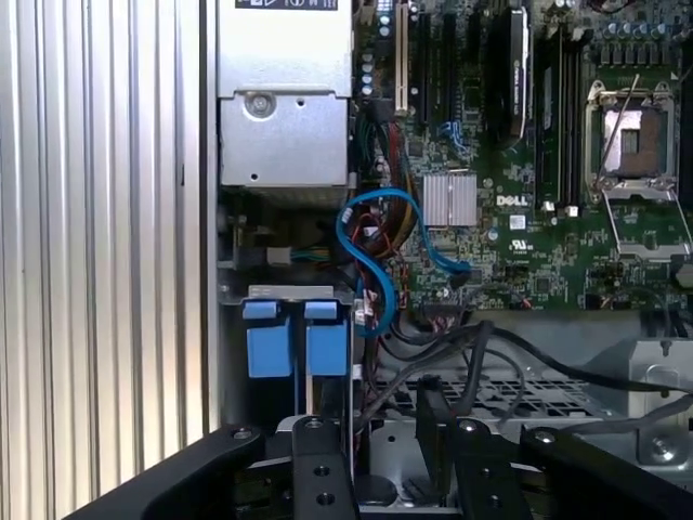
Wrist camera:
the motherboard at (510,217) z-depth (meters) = 0.36
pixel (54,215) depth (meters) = 0.37
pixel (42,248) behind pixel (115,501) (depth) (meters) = 0.29
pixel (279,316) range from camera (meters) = 0.23
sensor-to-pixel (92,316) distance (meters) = 0.37
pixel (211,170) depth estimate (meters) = 0.20
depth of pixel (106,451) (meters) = 0.37
